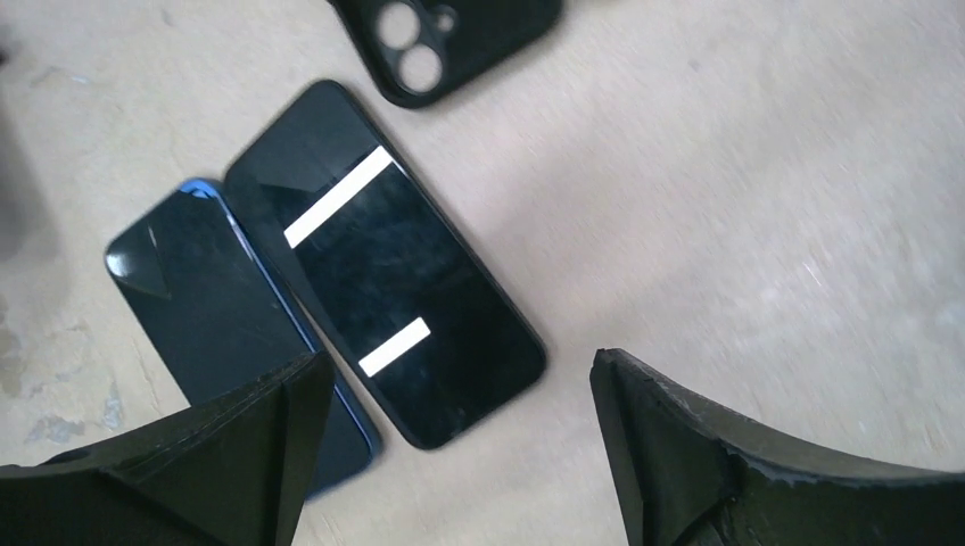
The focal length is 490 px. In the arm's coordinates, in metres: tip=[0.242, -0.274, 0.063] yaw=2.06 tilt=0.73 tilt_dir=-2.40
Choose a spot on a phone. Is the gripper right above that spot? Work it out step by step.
Phone: pixel (423, 324)
Going straight down, the gripper lands at: (493, 327)
Error right in the picture ≈ -0.028 m
Error up in the picture ≈ -0.001 m
Picture right, in the arm's axes = (cos(yaw), sin(yaw)) = (cos(2.06), sin(2.06)) = (-0.470, 0.883)
Picture up, in the arm's axes = (-sin(yaw), cos(yaw)) = (-0.883, -0.470)
Move = error right * picture right + error up * picture up = -0.028 * (-0.470, 0.883) + (-0.001) * (-0.883, -0.470) = (0.014, -0.024) m
New position = tip + move = (0.242, -0.274) + (0.014, -0.024) = (0.256, -0.298) m
Length of the move = sqrt(0.014^2 + (-0.024)^2) = 0.028 m
Lined up (within 0.02 m)? 0.028 >= 0.02, so no
